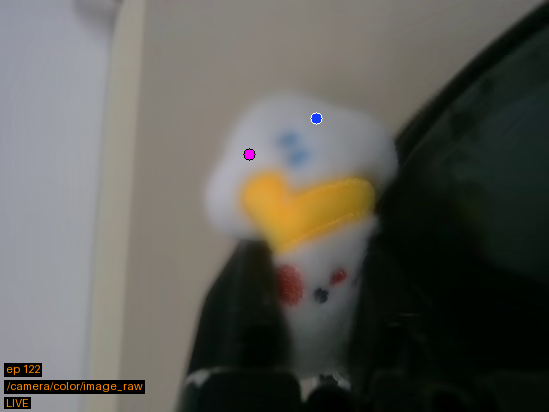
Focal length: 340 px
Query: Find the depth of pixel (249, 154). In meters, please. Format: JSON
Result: {"answer_m": 0.077}
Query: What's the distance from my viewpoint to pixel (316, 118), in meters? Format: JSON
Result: {"answer_m": 0.079}
